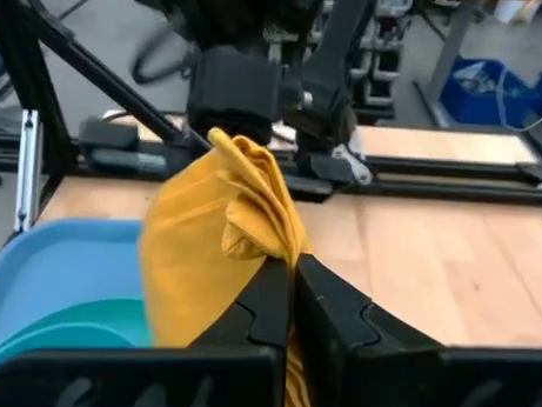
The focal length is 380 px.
Ranking the point at <433, 39> and the point at <75, 48> by depth, the farther comes out as the point at <433, 39>.
From the viewpoint of this photo, the point at <412, 32> is 340.1 centimeters away.
When the point at <105, 75> and the point at <489, 27> are compared by distance to the camera, the closer is the point at <105, 75>.
From where the picture was taken, the point at <526, 317> is about 42.4 centimeters away.
From where the picture was taken, the point at <253, 385> is about 3.5 centimeters away.
